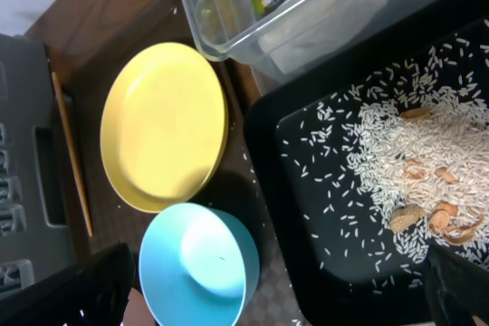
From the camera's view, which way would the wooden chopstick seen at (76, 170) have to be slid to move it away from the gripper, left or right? left
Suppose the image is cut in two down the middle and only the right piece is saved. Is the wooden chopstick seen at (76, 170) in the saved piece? no
